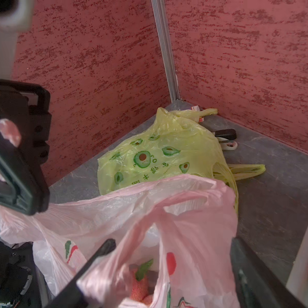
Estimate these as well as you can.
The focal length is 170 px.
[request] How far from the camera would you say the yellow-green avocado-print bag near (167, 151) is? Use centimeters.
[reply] Around 58.3 cm
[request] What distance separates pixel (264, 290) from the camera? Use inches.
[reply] Around 2.4 in
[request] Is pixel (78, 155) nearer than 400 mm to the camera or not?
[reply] No
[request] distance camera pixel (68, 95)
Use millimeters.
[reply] Around 615 mm
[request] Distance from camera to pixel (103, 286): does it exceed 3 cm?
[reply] Yes
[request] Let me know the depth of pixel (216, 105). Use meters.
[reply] Around 0.689 m
